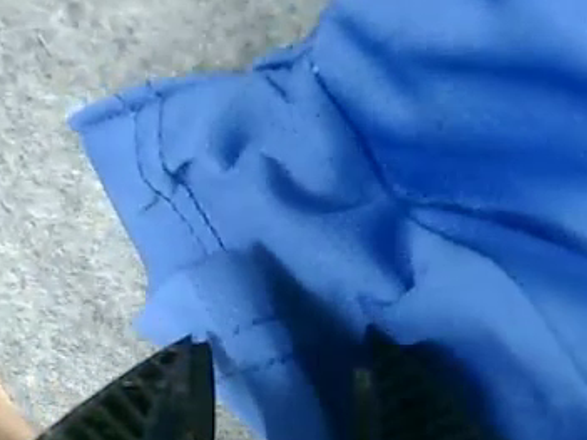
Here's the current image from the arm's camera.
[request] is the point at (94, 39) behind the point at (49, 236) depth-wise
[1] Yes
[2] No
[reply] 2
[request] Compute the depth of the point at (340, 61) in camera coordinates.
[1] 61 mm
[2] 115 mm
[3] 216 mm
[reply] 2
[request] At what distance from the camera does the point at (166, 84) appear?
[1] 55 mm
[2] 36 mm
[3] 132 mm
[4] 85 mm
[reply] 3
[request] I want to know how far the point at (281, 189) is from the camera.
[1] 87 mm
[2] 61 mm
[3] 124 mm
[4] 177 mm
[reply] 3
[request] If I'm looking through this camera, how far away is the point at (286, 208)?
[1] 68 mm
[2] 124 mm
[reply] 2
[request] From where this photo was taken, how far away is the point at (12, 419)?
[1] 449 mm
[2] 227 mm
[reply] 2
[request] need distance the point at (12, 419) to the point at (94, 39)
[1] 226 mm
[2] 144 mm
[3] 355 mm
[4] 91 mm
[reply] 2
